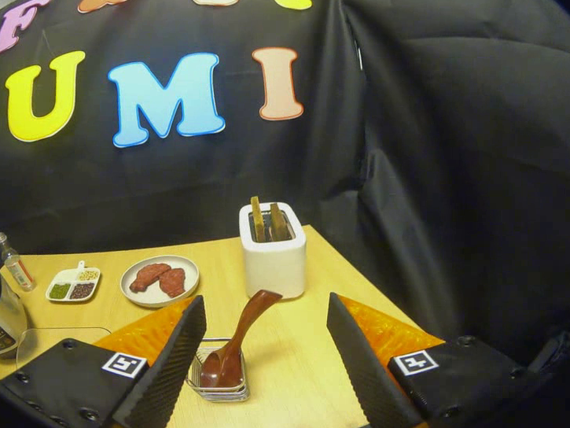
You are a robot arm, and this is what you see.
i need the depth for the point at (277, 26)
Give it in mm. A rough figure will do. ~622 millimeters.
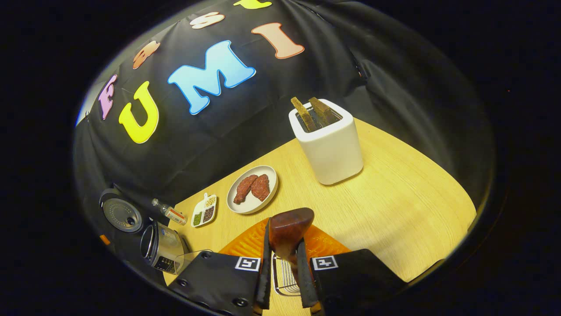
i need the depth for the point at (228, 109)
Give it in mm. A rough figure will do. ~524 millimeters.
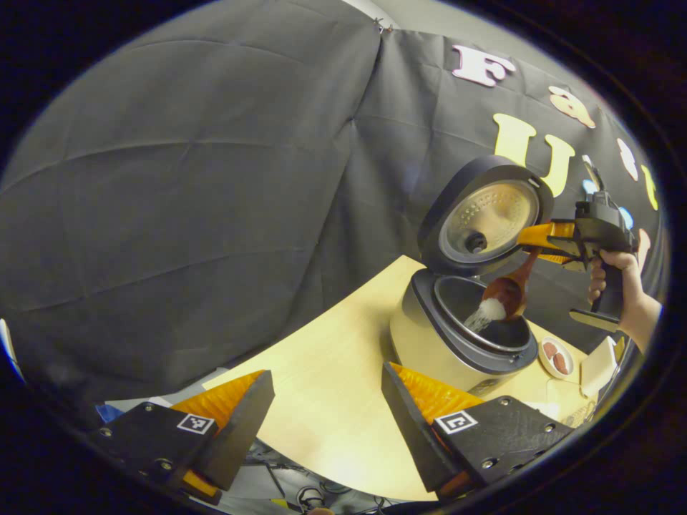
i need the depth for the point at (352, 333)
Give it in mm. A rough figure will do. ~442 millimeters.
